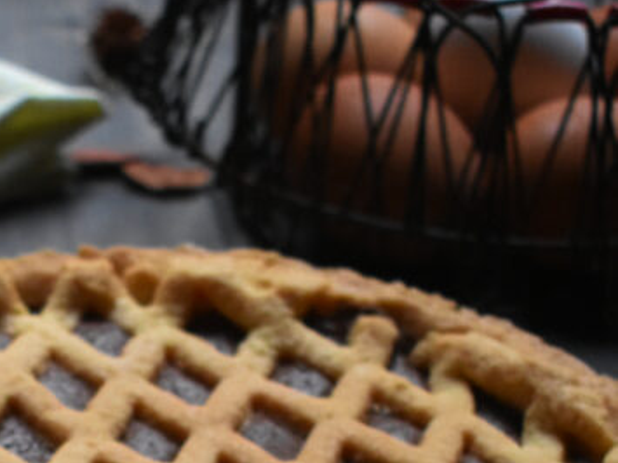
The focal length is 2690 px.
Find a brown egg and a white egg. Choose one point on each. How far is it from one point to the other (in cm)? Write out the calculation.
Brown egg: at (382, 150), depth ≈ 75.2 cm
White egg: at (497, 40), depth ≈ 74.3 cm
Difference in the image plane ≈ 4.2 cm
Depth difference = 75.2 - 74.3 = 0.9 cm
Total distance = √(difference in the image plane² + depth difference²) = √(4.2² + 0.9²) = 4.3 cm
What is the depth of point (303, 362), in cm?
67.0
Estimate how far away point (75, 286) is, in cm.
68.1
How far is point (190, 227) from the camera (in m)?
0.831
